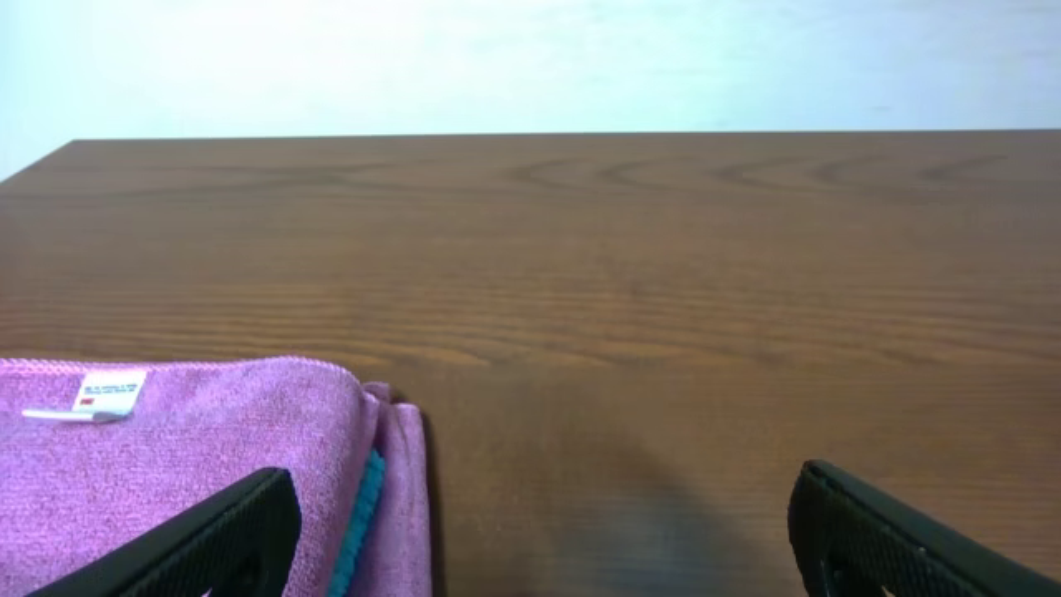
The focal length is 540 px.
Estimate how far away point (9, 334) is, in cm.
35.8
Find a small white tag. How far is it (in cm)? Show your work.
Location: (108, 392)
Opposite edges: (80, 389), (138, 393)
Apparent size = sqrt((138 - 80)^2 + (393 - 389)^2) = 58 px
Physical size ≈ 2.2 cm
Distance = focal length * physical size / apparent size = 540 * 2.2 / 58 = 20.5 cm
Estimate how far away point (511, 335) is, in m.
0.346
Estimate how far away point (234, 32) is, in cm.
55.6
